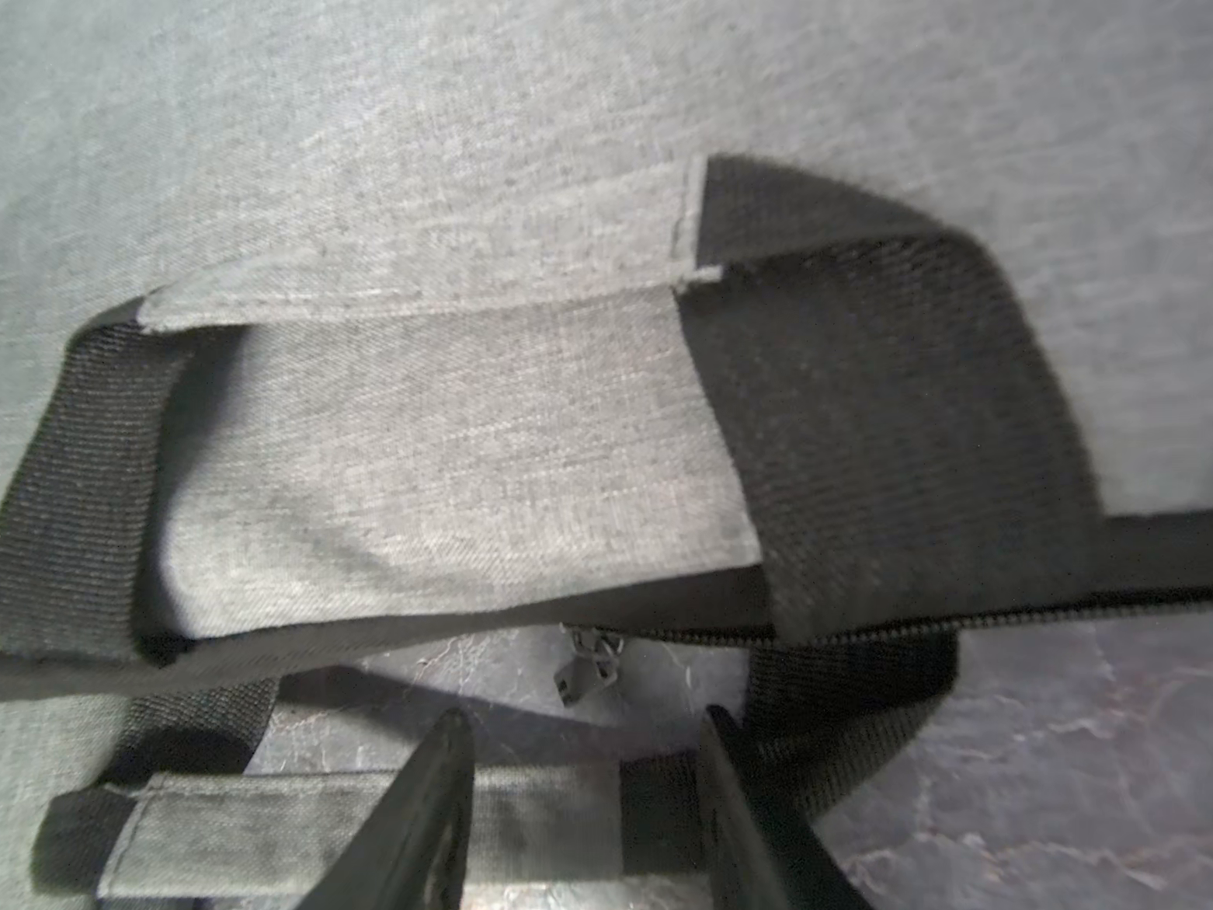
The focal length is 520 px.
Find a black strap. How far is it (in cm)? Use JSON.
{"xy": [882, 390], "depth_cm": 6.5}
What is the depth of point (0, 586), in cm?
8.5
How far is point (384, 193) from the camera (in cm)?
9.9
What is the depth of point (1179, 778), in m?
0.081
